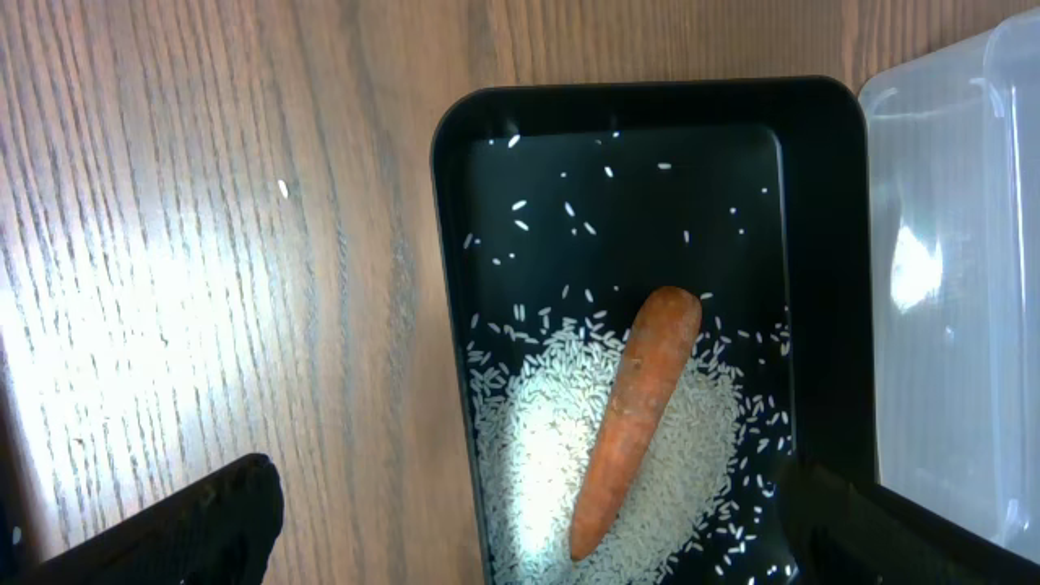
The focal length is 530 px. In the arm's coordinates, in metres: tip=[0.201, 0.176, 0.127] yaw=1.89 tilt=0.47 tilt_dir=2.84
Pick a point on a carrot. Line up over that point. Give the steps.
Carrot: pixel (667, 325)
Going straight down, the gripper lands at: (430, 345)
Offset right in the picture ≈ 0.095 m
Offset up in the picture ≈ 0.011 m
Picture right, in the arm's axes = (cos(yaw), sin(yaw)) = (cos(1.89), sin(1.89)) = (-0.314, 0.949)
Picture up, in the arm's axes = (-sin(yaw), cos(yaw)) = (-0.949, -0.314)
Move = offset right × picture right + offset up × picture up = 0.095 × (-0.314, 0.949) + 0.011 × (-0.949, -0.314) = (-0.040, 0.087) m
Target = tip + move = (0.201, 0.176) + (-0.040, 0.087) = (0.161, 0.263) m
Length of the move = √((-0.040)² + 0.087²) = 0.096 m
Already lined up (within 0.02 m)? 0.096 ≥ 0.02, so no
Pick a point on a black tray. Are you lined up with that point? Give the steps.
Black tray: pixel (759, 140)
Going straight down, the gripper lands at: (430, 345)
Offset right in the picture ≈ 0.158 m
Offset up in the picture ≈ 0.096 m
Picture right, in the arm's axes = (cos(yaw), sin(yaw)) = (cos(1.89), sin(1.89)) = (-0.314, 0.949)
Picture up, in the arm's axes = (-sin(yaw), cos(yaw)) = (-0.949, -0.314)
Move = offset right × picture right + offset up × picture up = 0.158 × (-0.314, 0.949) + 0.096 × (-0.949, -0.314) = (-0.141, 0.120) m
Target = tip + move = (0.201, 0.176) + (-0.141, 0.120) = (0.060, 0.296) m
Length of the move = √((-0.141)² + 0.120²) = 0.185 m
Lined up (within 0.02 m)? 0.185 ≥ 0.02, so no
